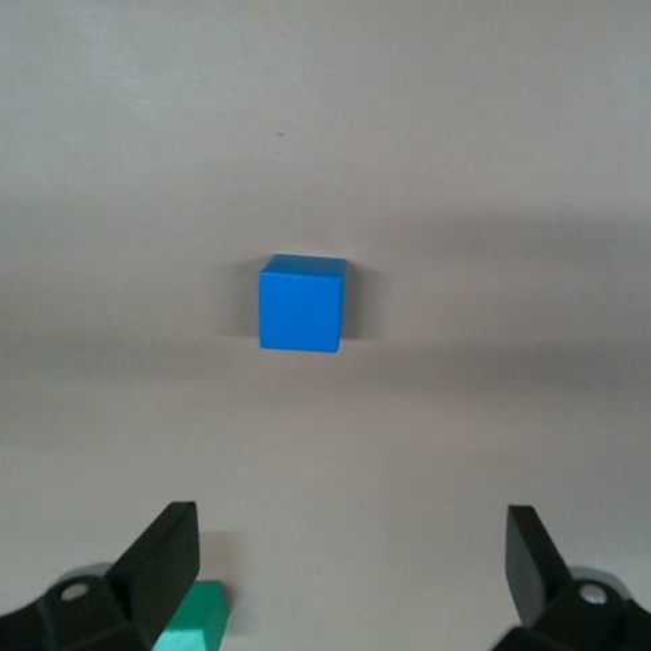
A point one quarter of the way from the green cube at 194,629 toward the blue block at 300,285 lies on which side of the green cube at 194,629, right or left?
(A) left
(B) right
B
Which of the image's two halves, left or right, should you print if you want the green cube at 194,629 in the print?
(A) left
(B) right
A
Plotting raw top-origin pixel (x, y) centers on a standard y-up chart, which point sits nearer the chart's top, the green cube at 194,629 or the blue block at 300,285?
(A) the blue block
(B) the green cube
B
